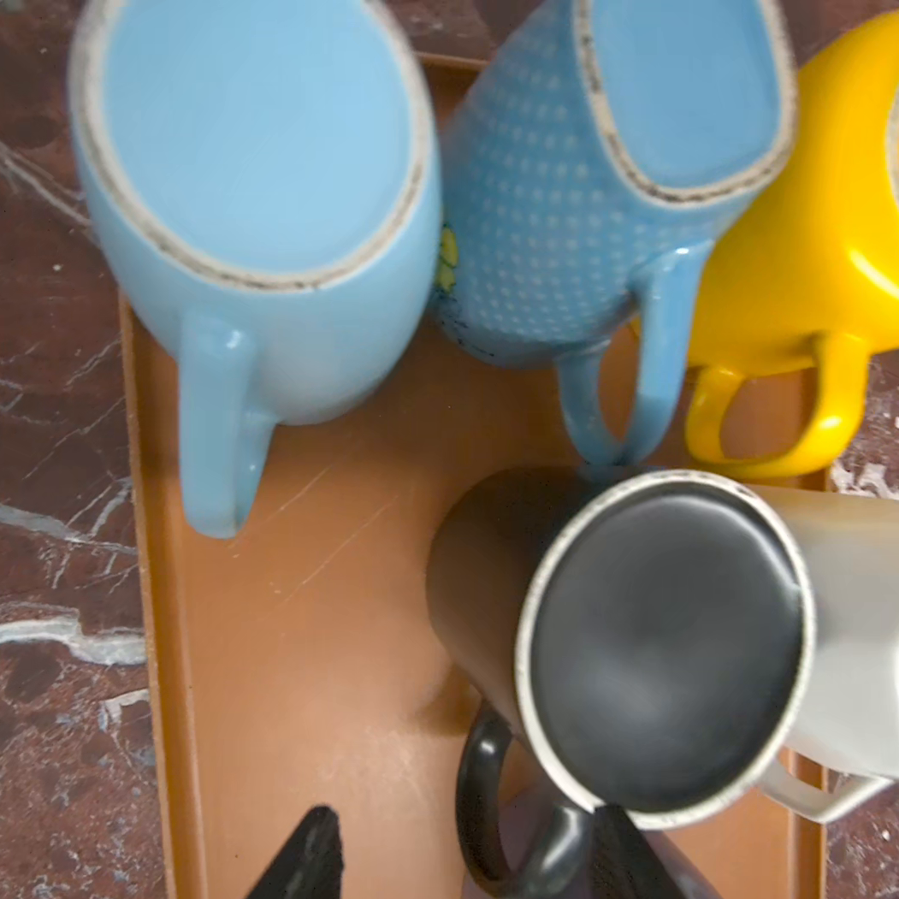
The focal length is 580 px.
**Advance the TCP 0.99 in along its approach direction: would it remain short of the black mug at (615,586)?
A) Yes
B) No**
A) Yes

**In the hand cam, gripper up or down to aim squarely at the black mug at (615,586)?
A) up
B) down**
A) up

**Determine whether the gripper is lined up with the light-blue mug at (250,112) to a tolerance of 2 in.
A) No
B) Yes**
A) No

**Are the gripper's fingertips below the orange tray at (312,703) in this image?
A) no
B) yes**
B) yes

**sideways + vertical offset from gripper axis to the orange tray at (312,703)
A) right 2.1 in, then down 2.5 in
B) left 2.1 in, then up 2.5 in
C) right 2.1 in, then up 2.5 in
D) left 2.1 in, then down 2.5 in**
D) left 2.1 in, then down 2.5 in

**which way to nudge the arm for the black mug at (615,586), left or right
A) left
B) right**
B) right

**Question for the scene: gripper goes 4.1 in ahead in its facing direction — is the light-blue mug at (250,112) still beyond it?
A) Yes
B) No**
B) No

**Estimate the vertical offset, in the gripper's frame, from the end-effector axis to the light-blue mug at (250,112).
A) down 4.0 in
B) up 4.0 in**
B) up 4.0 in

